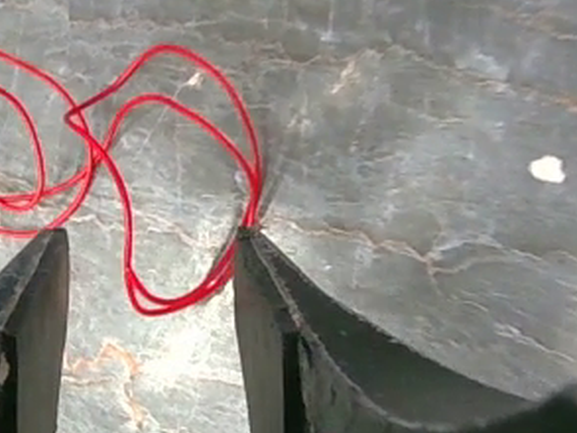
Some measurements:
Operator: Where along the depth axis is the surface at column 440, row 374, counting from the camera?
Robot: 3.4 inches
Operator: Now find how far the surface at column 432, row 219 is from the surface at column 558, row 146.
Robot: 1.4 inches
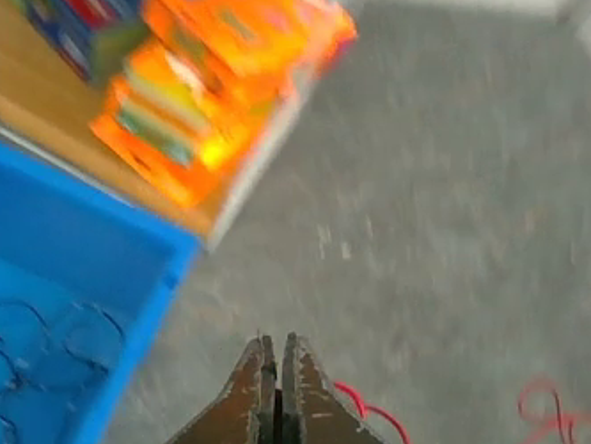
Operator: Where along the depth axis is the surface at column 183, row 0, counting from the camera?
Robot: 19.1 inches
Operator: Now find how far the surface at column 7, row 324 is from the surface at column 32, row 132.
Robot: 6.5 inches
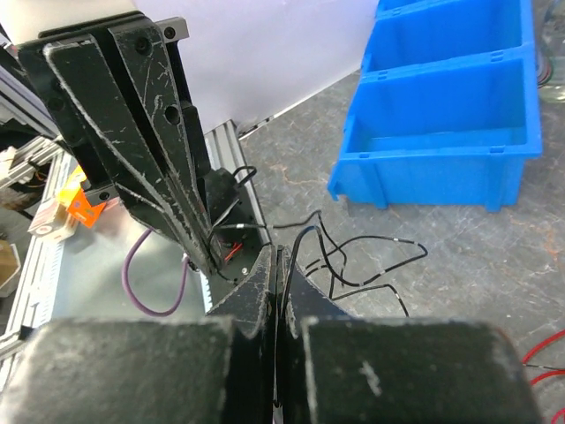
Operator: Where along the depth axis is the blue bin at column 441, row 132, counting from the camera?
Robot: 19.9 inches
Operator: Now find how far the surface at column 519, row 246 is from the blue bin at column 441, row 132.
Robot: 7.9 inches
